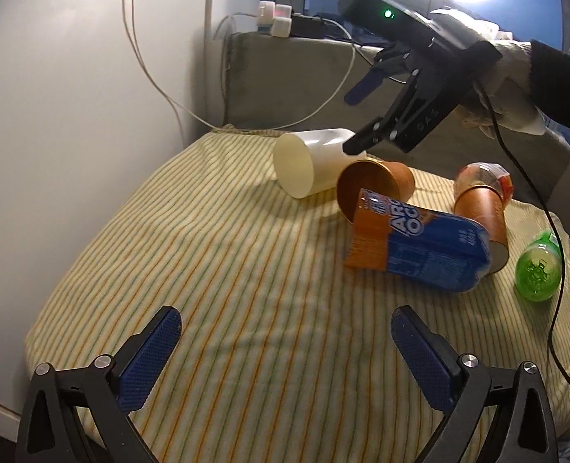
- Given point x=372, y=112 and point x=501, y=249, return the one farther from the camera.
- Point x=372, y=112
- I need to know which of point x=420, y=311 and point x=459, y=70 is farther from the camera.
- Point x=420, y=311
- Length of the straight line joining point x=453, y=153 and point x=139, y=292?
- 54.1 cm
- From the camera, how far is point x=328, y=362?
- 14.3 cm
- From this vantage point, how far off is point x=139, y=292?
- 17.0 cm
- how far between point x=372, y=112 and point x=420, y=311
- 35.6 cm
